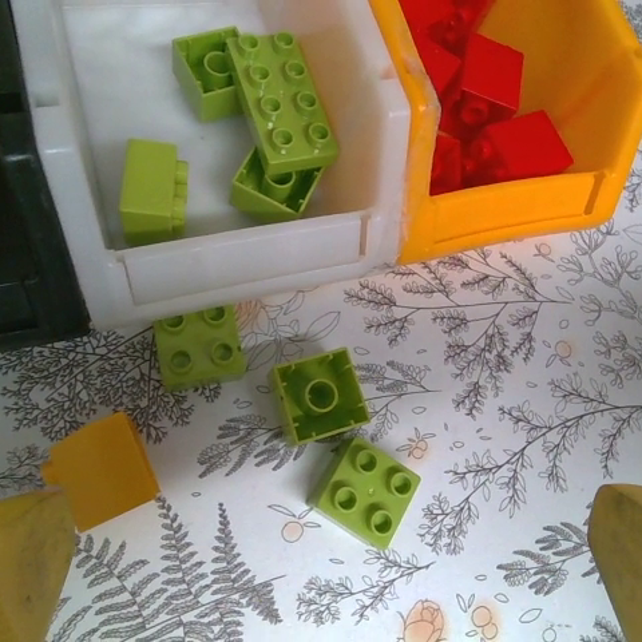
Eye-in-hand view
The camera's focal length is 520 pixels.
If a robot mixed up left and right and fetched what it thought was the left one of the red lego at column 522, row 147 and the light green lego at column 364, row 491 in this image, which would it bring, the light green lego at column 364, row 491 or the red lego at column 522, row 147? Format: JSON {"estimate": "the red lego"}
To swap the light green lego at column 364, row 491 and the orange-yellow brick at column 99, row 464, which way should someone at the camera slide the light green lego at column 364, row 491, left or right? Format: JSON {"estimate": "left"}
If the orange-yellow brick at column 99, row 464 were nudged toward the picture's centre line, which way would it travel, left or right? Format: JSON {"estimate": "right"}
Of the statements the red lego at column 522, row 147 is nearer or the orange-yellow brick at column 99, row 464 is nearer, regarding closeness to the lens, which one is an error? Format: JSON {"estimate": "the red lego is nearer"}
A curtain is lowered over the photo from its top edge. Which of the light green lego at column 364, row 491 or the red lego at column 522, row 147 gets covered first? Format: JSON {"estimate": "the red lego"}
